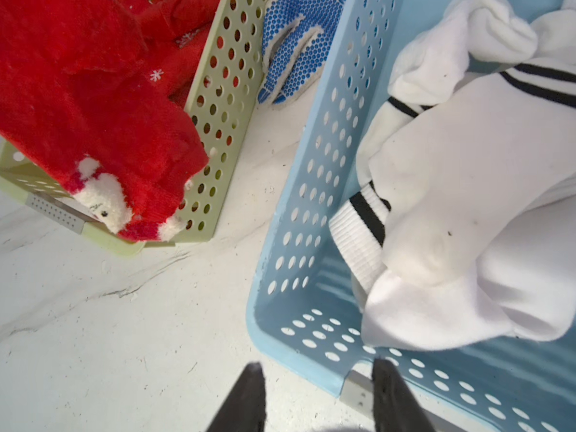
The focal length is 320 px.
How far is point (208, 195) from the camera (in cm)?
27.7
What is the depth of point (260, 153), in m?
0.301
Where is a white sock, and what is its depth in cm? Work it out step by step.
Location: (467, 166)
Endpoints: (450, 98), (534, 199)
Span in the image = √((534 − 450)² + (199 − 98)²) = 131 px
True span ≈ 7.0 cm
Distance from the camera = focal length × true span ÷ span in the image = 320 × 7.0 ÷ 131 = 17.1 cm
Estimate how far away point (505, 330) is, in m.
0.154
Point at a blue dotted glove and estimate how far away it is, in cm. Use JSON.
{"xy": [303, 11], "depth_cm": 29.6}
